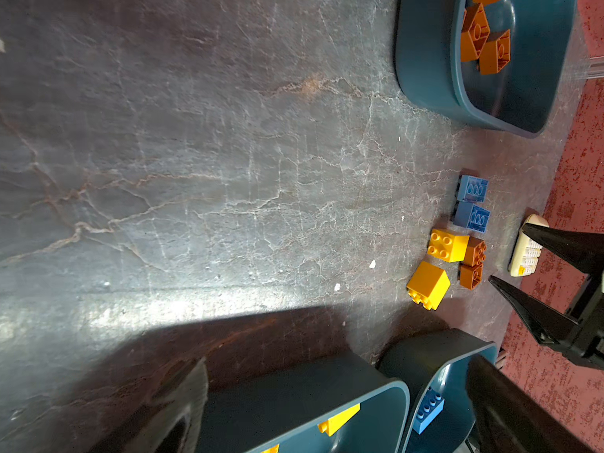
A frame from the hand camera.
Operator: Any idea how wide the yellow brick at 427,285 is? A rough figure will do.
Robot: I'd estimate 4 cm.
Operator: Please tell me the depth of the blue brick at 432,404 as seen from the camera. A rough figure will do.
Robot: About 40 cm from the camera.
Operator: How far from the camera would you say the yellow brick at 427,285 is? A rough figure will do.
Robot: Approximately 31 cm.
